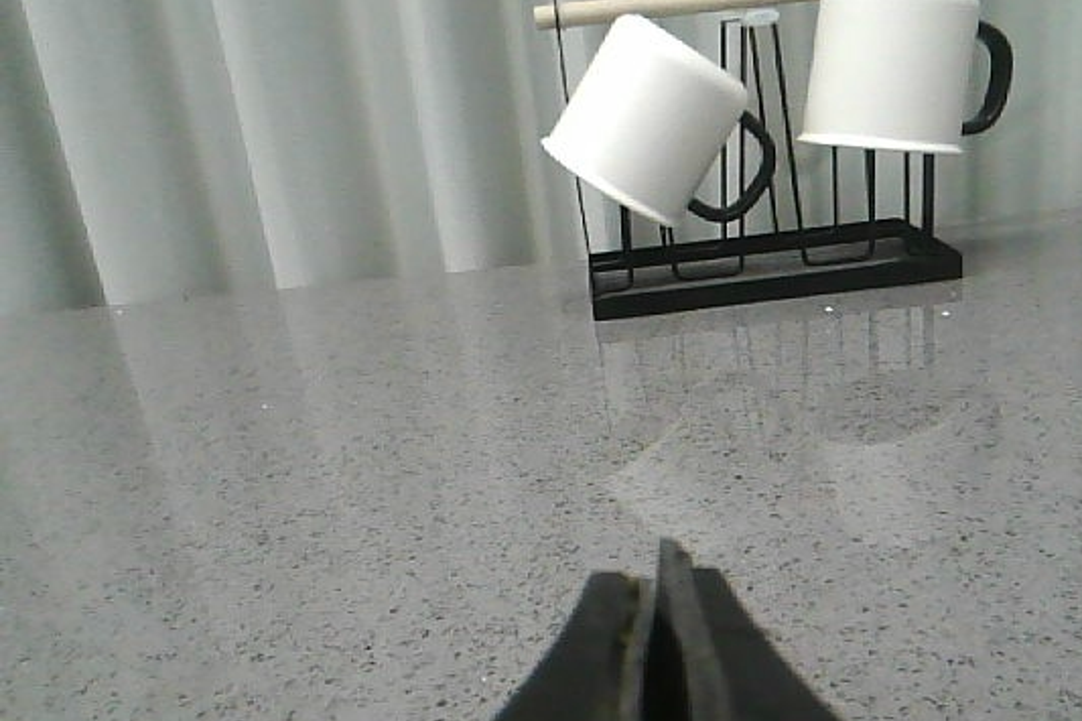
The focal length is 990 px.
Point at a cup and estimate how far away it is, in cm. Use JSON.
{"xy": [652, 114], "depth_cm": 53.2}
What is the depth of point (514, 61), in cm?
74.7
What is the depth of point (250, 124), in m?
0.728
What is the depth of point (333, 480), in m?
0.419
